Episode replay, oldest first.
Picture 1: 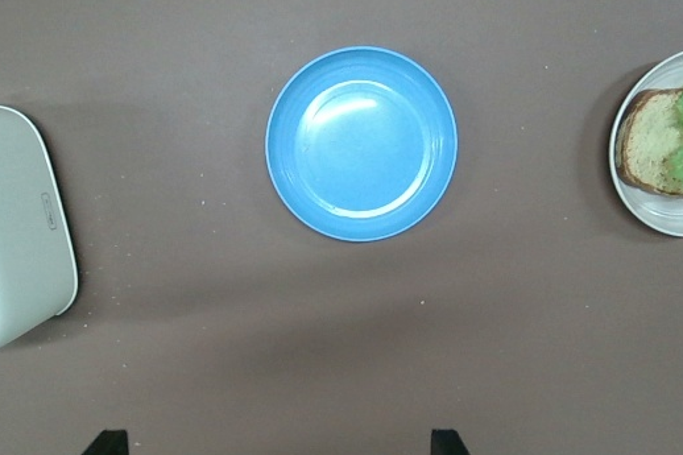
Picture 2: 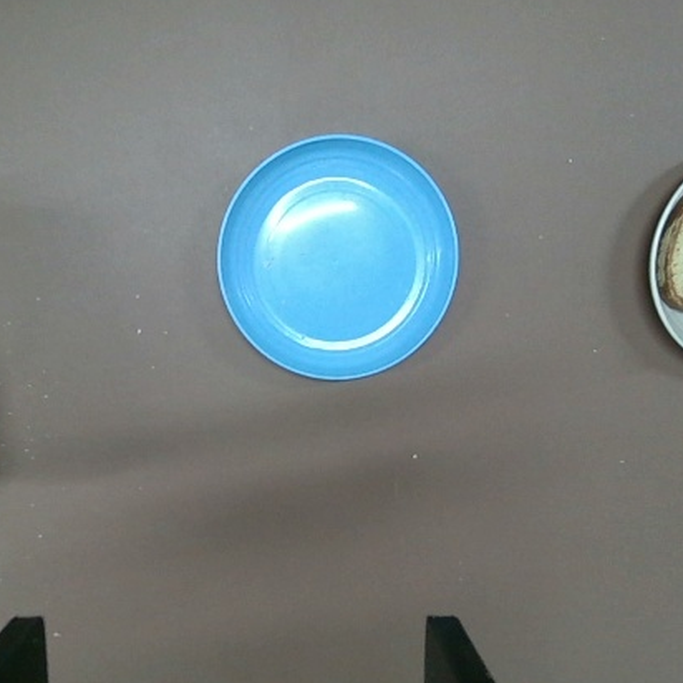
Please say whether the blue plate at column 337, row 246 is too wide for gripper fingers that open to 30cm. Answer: no
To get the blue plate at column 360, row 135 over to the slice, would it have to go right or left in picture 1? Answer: right
